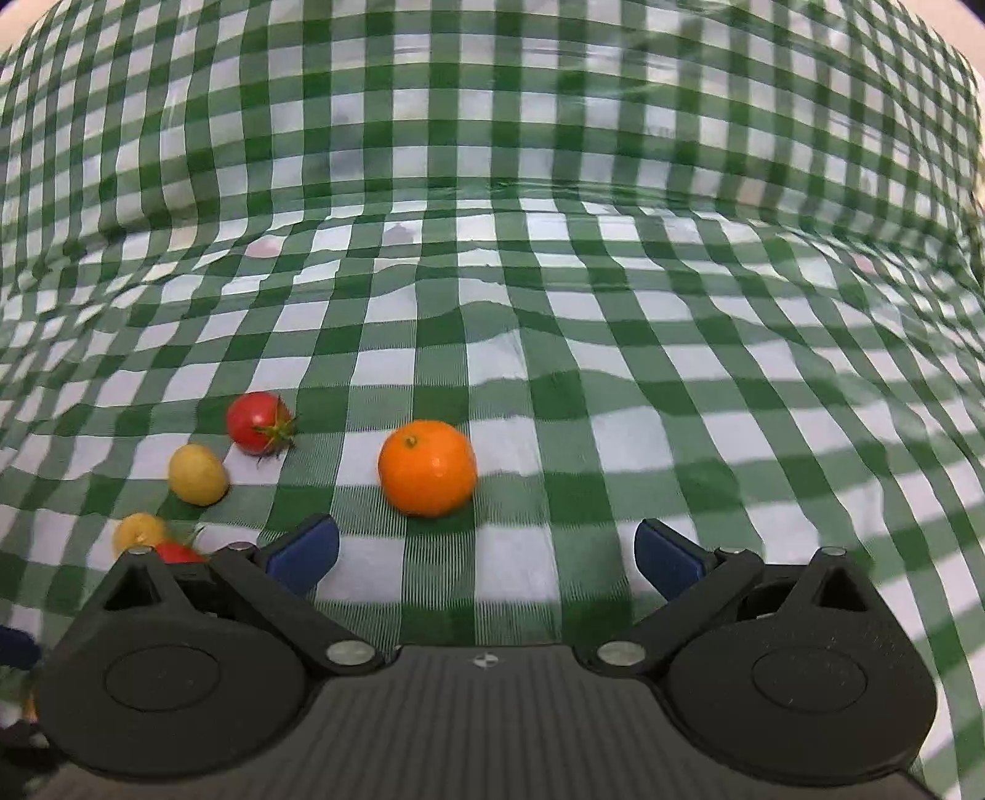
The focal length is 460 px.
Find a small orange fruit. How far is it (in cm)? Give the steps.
Pixel: (425, 465)
Edge pixels: (378, 468), (476, 468)
Size in pixels = 476 − 378 = 98 px
Physical size ≈ 3.7 cm
Depth = focal length × physical size / size in pixels = 460 × 3.7 / 98 = 17.4 cm
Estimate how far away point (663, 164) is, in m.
0.396
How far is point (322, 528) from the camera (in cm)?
11.8
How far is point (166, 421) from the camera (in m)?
0.214
